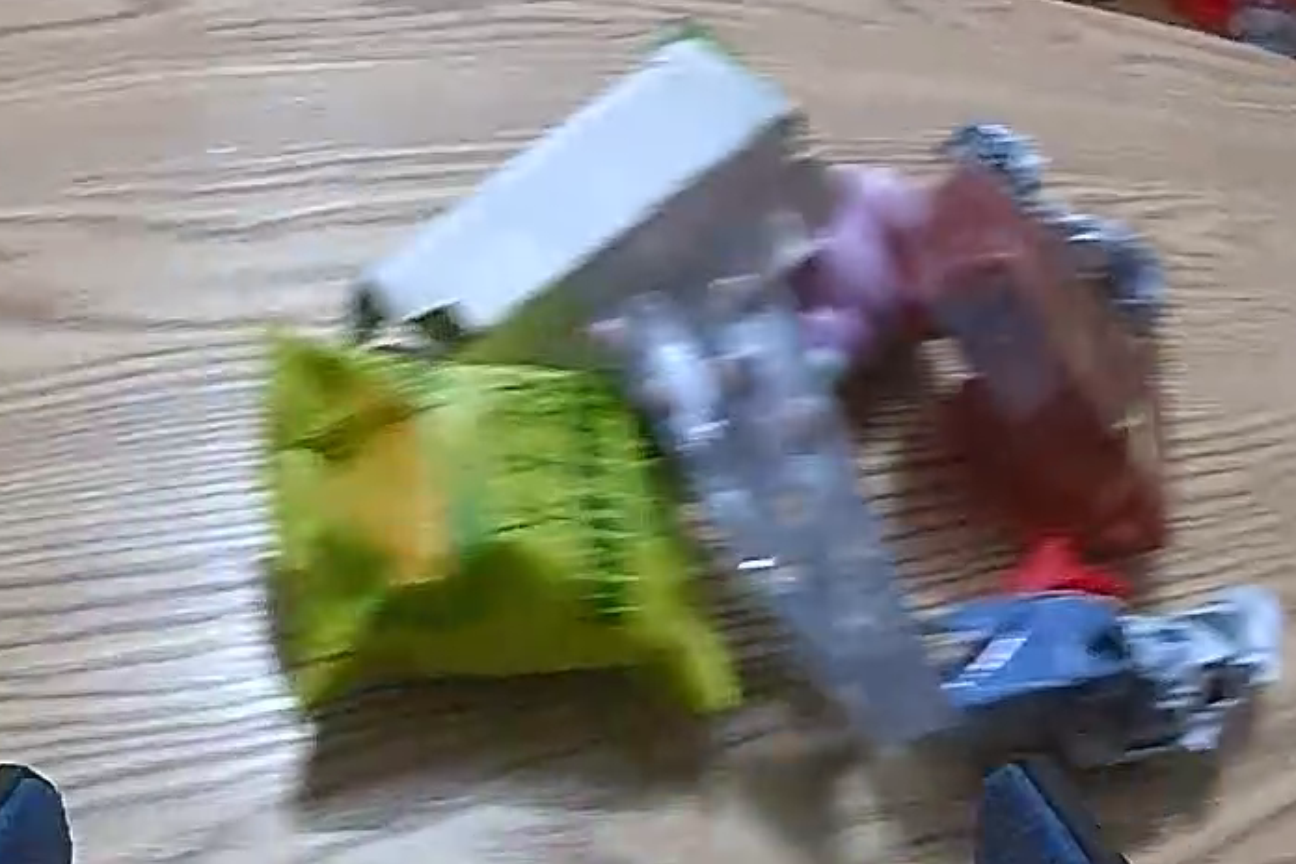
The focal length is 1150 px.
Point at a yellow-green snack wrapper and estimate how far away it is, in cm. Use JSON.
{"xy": [468, 516], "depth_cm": 18.7}
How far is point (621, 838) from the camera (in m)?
0.198
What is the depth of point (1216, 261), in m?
0.379
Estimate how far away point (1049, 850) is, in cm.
9.5
